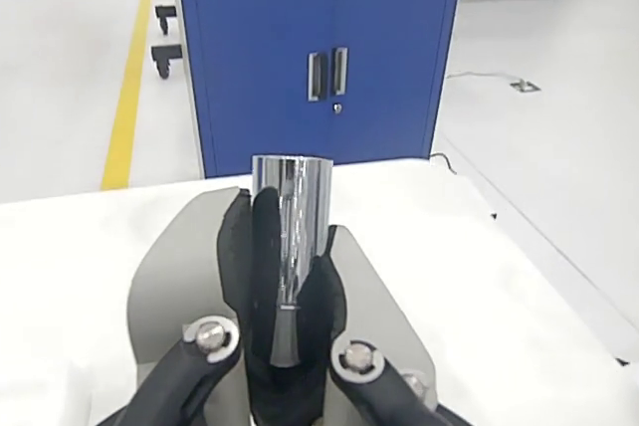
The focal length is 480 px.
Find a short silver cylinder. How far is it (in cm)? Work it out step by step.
Position in the image: (289, 181)
Endpoints: (284, 366), (293, 156)
Size in the image = sqrt((293 - 284)^2 + (366 - 156)^2) = 210 px
True size: about 4.9 cm
Depth = focal length * true size / size in the image = 480 * 4.9 / 210 = 11.2 cm
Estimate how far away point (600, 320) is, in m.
1.23
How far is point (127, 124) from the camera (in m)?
2.10
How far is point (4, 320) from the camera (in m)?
0.43
